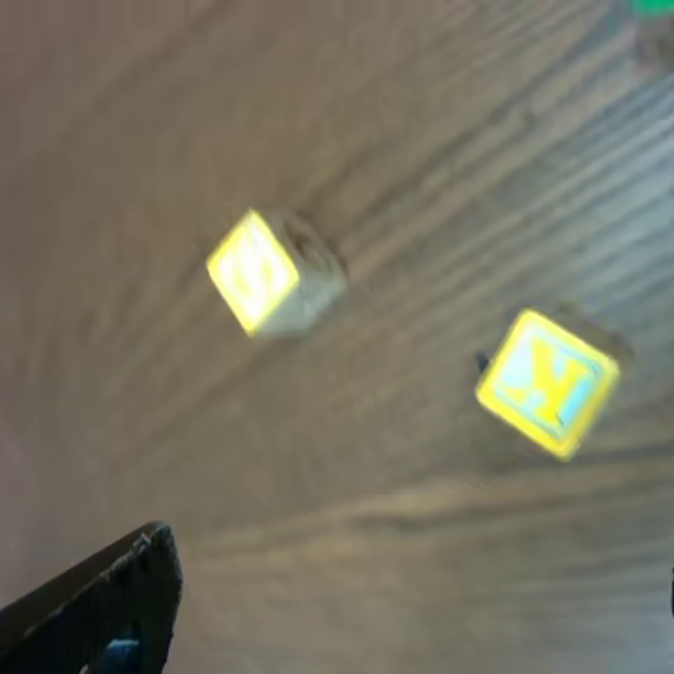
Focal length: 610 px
Input: gripper aperture needed for the block seen at (276, 272)?
Output: around 1.7 in
Input: Tell me how far into the scene the block seen at (276, 272) sits, measured from the camera.
Output: around 8.1 in
